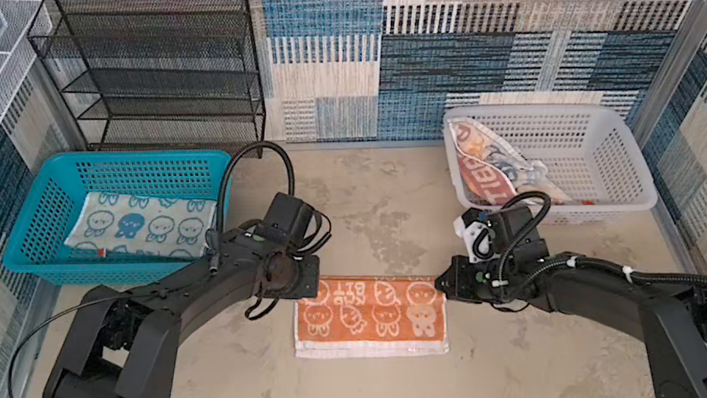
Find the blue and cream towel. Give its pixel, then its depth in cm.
(119, 222), 108.8 cm
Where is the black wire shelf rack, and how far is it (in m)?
(137, 68), 1.115 m
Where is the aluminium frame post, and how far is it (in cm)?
(649, 123), 120.3 cm
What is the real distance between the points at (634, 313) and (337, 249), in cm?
58.1
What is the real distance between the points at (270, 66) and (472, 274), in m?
0.56
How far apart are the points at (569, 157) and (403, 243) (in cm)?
41.1
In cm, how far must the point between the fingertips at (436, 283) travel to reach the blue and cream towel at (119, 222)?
59.8
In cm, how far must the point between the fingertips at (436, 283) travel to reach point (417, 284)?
3.2
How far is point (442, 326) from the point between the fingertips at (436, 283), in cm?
7.2
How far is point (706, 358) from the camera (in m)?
0.49
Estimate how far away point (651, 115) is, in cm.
119.6
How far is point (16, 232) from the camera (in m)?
0.97
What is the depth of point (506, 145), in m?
1.18
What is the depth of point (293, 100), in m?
1.18
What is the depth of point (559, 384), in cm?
90.0
